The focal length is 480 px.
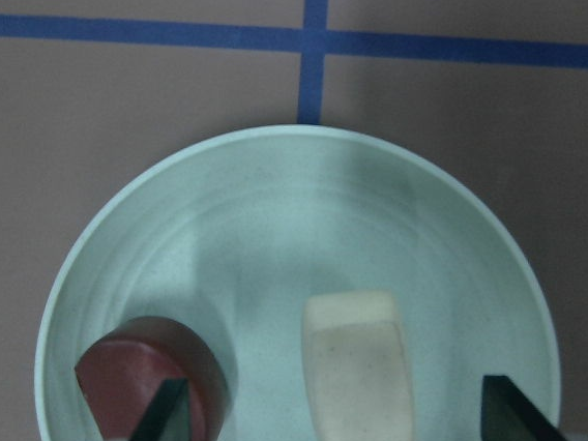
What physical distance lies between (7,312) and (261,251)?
0.115 meters

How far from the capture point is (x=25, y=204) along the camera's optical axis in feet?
0.677

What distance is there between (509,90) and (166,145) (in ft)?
0.477

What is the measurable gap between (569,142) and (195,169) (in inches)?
6.06

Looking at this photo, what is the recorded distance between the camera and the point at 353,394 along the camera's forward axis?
16.2cm

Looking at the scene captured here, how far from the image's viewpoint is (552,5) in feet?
0.638

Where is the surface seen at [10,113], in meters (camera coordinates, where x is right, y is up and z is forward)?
(-0.121, 0.046, 0.204)

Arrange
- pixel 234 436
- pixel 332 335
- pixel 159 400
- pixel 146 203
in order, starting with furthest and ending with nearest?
pixel 234 436 > pixel 146 203 > pixel 332 335 > pixel 159 400

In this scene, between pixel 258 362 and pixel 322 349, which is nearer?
pixel 322 349

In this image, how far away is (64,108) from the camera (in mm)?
203

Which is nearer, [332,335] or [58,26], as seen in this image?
[332,335]

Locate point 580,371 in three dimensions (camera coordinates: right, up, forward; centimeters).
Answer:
(12.2, -6.4, 20.4)

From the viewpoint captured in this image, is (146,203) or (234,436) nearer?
(146,203)

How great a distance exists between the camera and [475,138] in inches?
7.83

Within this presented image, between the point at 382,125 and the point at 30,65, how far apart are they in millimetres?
151

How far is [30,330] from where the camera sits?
21.0 cm

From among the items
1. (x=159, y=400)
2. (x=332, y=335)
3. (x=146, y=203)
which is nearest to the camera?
(x=159, y=400)

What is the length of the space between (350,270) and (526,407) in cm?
8.9

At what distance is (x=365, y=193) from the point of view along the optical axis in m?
0.193

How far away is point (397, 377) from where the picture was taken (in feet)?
0.525

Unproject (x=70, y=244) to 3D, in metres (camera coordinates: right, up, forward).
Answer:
(-0.096, -0.010, 0.207)

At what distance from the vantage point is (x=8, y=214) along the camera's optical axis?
20.7 centimetres

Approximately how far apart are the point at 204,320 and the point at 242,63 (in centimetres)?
10.9
